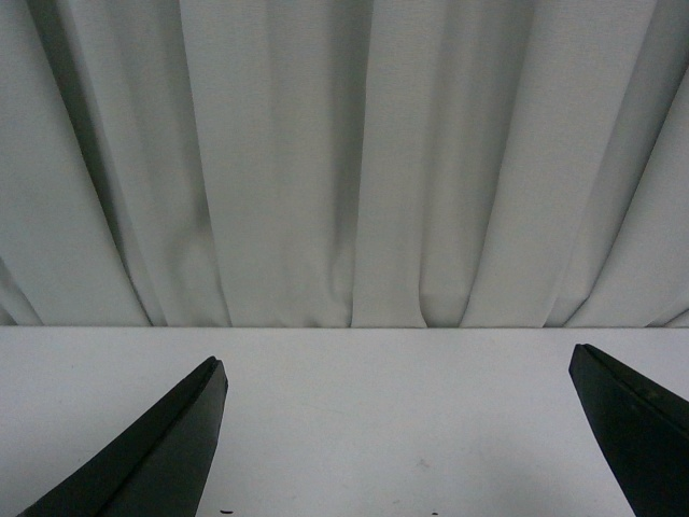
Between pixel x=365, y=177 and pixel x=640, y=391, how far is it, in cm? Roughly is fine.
31 cm
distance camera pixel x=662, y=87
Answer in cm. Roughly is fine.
34 cm
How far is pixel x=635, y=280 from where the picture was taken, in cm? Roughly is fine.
44 cm
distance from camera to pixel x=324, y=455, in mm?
367 mm
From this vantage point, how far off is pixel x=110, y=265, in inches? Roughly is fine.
18 in
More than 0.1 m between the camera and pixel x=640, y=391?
no
